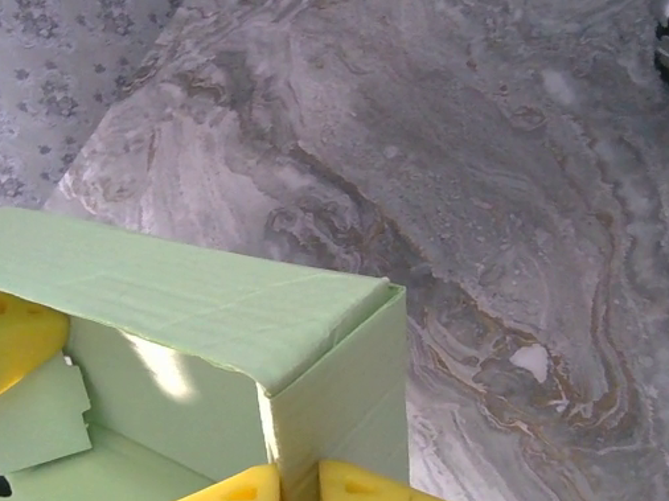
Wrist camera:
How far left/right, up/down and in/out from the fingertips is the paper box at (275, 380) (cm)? left 0.4 cm; up 2.5 cm; back 0.2 cm
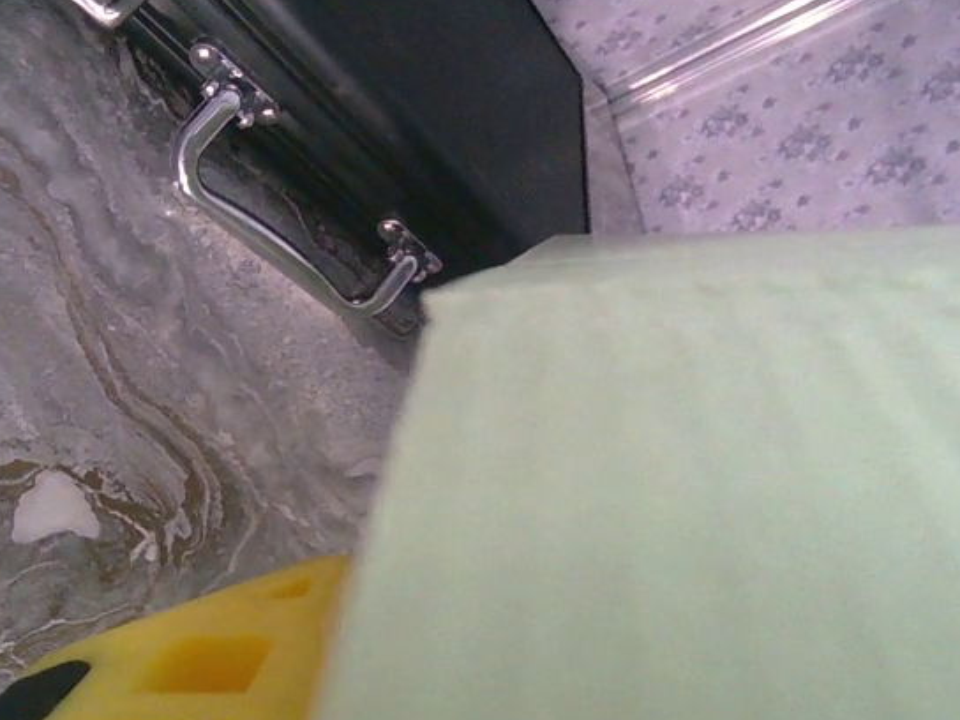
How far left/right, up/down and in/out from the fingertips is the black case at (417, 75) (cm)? left 0.9 cm; up 4.6 cm; forward 21.1 cm
